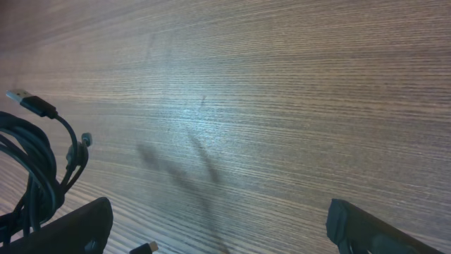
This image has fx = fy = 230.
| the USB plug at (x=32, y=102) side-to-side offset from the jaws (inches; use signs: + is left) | 5.8 |
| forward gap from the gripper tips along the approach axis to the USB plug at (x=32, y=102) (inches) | 3.7 |
